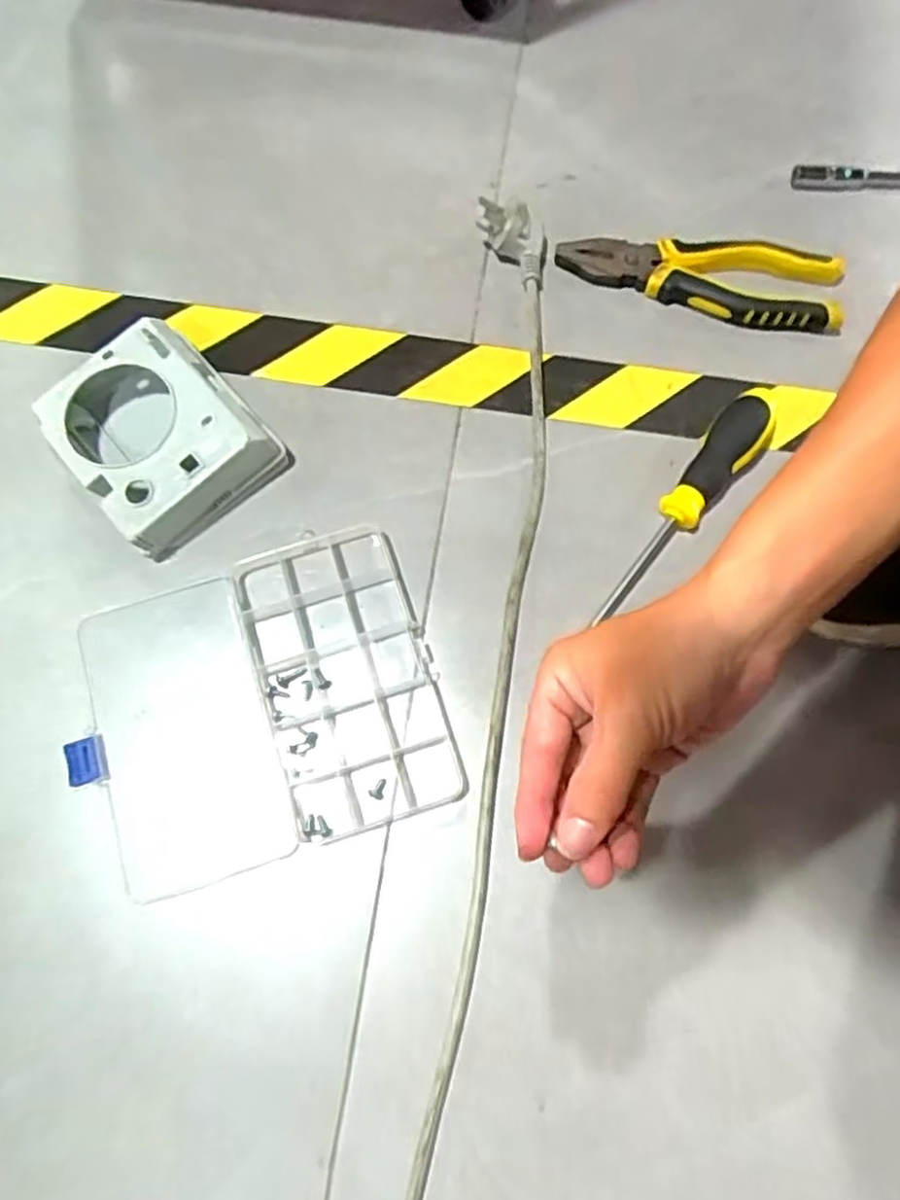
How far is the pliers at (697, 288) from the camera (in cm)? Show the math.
Edge pixels: (554, 262), (842, 280)
Physical size parallel to the image plane ≈ 19.9 cm
Apparent size = √((842 − 554)² + (280 − 262)²) = 289 px
Focal length ≈ 730 px
Distance = focal length × physical size / apparent size = 730 × 19.9 / 289 = 50.3 cm
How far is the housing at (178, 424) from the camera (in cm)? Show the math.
Edge pixels: (93, 353), (224, 514)
Physical size parallel to the image plane ≈ 13.0 cm
Apparent size = √((224 − 93)² + (514 − 353)²) = 208 px
Distance = focal length × physical size / apparent size = 730 × 13.0 / 208 = 45.6 cm
